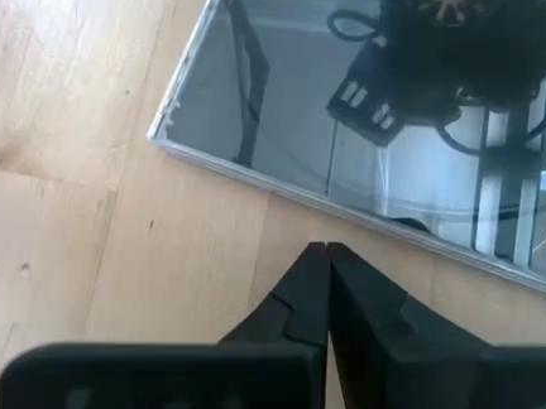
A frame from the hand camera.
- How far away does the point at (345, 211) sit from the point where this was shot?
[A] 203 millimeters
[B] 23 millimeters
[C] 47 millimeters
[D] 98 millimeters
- D
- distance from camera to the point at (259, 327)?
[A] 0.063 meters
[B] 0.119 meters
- A
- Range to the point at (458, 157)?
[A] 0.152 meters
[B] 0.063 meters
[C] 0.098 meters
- C
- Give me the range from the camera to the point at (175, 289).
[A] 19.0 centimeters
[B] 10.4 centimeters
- B
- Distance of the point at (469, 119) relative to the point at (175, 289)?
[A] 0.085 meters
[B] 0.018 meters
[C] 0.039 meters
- A
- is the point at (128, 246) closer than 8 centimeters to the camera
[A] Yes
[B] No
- B
